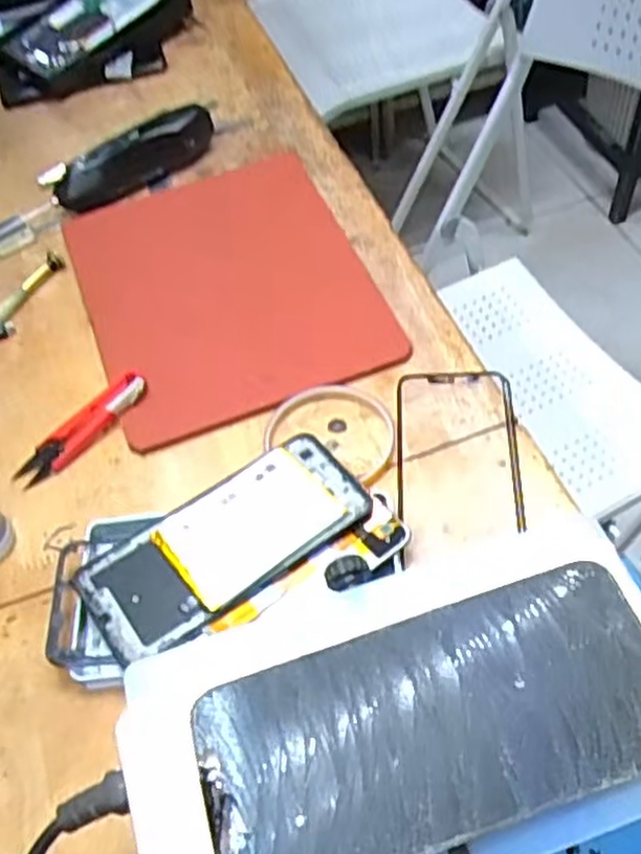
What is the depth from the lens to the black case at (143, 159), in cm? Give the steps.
Edge pixels: (56, 199), (212, 119)
True size across the view ≈ 14.2 cm
Size in pixels = sqrt((212 - 56)^2 + (199 - 119)^2) = 175 px
Focal length ≈ 760 px
Distance = focal length * true size / size in pixels = 760 * 14.2 / 175 = 61.7 cm
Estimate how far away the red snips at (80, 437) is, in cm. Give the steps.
Edge pixels: (26, 484), (144, 377)
True size across the view ≈ 10.2 cm
Size in pixels = sqrt((144 - 26)^2 + (484 - 377)^2) = 159 px
Distance = focal length * true size / size in pixels = 760 * 10.2 / 159 = 48.8 cm
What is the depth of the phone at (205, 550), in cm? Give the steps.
Edge pixels: (97, 628), (348, 471)
True size across the view ≈ 16.6 cm
Size in pixels = sqrt((348 - 97)^2 + (628 - 471)^2) = 296 px
Distance = focal length * true size / size in pixels = 760 * 16.6 / 296 = 42.6 cm
